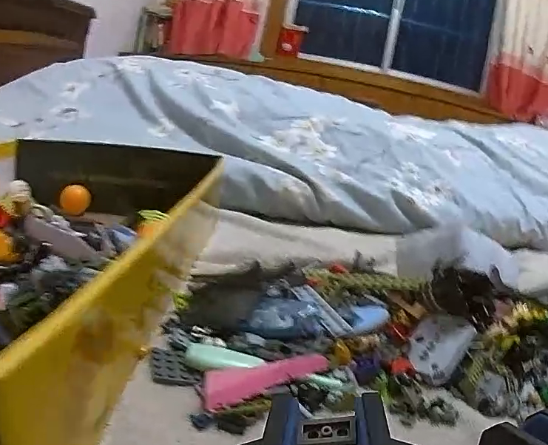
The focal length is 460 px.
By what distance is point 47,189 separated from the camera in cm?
58.3

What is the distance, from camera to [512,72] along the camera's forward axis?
8.262 feet

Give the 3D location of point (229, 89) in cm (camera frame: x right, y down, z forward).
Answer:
(-9.6, -27.9, 92.5)

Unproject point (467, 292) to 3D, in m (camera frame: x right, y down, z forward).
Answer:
(0.157, 0.054, 0.342)

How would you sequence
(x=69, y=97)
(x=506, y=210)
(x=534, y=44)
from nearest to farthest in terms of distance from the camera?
(x=506, y=210), (x=69, y=97), (x=534, y=44)

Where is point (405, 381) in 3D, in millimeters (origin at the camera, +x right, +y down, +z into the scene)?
(82, 100, 265)

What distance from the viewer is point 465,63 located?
2.782 m

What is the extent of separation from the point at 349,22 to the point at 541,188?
243.6 cm

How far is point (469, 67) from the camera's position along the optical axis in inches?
109.46

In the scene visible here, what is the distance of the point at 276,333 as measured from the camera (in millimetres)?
295

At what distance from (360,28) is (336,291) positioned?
2.868 m

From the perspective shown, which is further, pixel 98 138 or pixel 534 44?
pixel 534 44

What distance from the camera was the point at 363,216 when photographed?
657 mm

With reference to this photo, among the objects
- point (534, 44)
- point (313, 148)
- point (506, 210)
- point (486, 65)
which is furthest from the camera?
point (486, 65)

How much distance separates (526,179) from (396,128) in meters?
0.271

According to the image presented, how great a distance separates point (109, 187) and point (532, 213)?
26.36 inches

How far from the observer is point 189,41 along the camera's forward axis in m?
2.498

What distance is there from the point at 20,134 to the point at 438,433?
2.509 ft

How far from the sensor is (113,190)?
58.6 cm

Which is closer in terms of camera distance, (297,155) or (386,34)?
(297,155)

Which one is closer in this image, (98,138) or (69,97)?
(98,138)

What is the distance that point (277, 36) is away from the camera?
9.078ft

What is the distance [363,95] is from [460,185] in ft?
6.228
